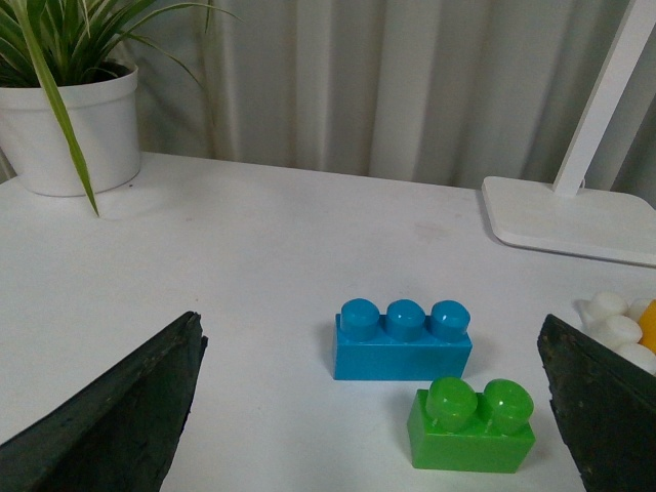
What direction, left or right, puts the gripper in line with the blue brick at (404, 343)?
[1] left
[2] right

[2]

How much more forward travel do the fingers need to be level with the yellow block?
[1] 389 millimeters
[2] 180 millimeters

[2]

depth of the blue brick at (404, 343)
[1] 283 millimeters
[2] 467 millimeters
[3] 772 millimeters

[1]

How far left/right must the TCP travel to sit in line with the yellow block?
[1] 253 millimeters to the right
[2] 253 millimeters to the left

[1]

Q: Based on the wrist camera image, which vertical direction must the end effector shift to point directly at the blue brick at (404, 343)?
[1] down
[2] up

[1]

